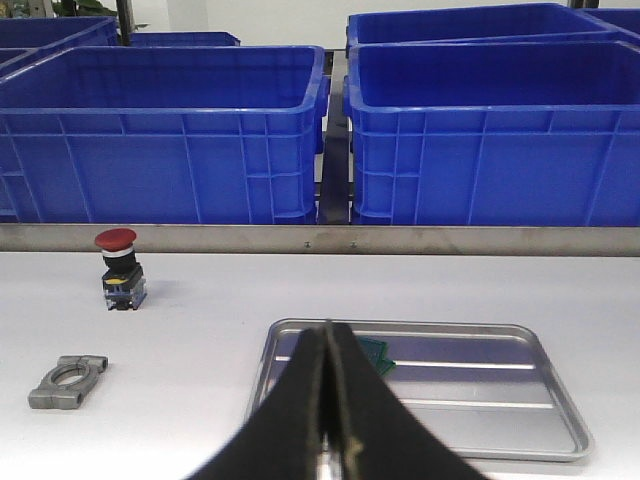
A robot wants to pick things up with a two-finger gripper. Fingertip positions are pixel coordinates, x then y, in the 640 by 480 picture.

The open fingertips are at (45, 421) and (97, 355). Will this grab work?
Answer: Yes

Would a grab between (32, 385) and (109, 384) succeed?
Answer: Yes

